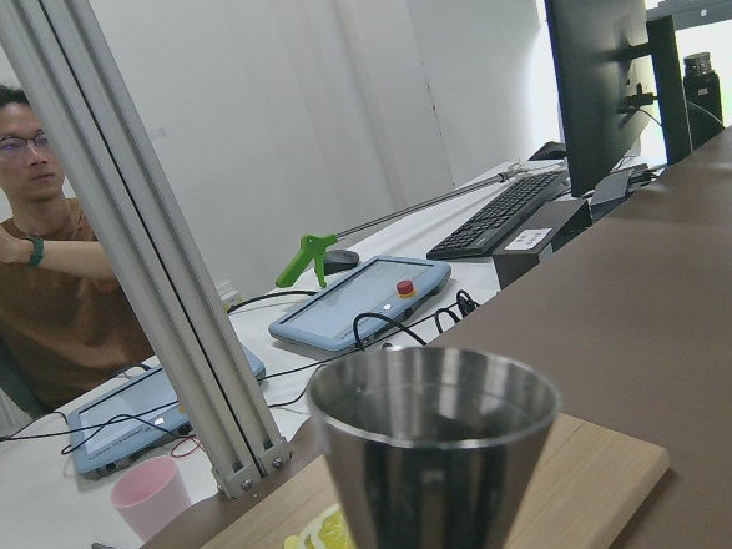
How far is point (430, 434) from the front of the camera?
12.1cm

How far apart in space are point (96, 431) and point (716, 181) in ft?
3.259

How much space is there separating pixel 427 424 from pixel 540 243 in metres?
0.846

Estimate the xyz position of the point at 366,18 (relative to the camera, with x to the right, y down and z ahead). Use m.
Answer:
(0.000, -1.035, 2.347)

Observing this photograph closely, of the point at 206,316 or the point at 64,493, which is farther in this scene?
the point at 64,493

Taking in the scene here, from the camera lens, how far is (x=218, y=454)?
1.639 feet

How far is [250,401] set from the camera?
0.514m

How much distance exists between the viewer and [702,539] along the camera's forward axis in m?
0.348

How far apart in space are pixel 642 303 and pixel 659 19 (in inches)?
23.47

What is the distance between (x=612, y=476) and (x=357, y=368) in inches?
13.46

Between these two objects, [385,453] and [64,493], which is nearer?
[385,453]

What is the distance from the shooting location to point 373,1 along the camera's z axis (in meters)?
2.291

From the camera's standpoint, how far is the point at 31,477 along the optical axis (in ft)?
2.888

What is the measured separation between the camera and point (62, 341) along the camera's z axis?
1.322 m

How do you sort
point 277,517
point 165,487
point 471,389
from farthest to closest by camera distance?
point 165,487 > point 277,517 > point 471,389

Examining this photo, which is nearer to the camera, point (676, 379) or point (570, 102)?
point (676, 379)

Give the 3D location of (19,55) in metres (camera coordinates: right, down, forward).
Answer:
(-0.234, -0.148, 0.392)

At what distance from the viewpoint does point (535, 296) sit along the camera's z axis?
2.273ft

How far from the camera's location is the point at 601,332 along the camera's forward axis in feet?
1.907

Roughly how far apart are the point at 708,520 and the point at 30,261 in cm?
124.8

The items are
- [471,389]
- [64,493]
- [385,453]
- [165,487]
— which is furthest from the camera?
[64,493]

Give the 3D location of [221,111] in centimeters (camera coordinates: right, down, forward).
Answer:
(-60.7, -68.3, 244.6)

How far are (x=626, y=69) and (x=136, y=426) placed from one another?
989 millimetres
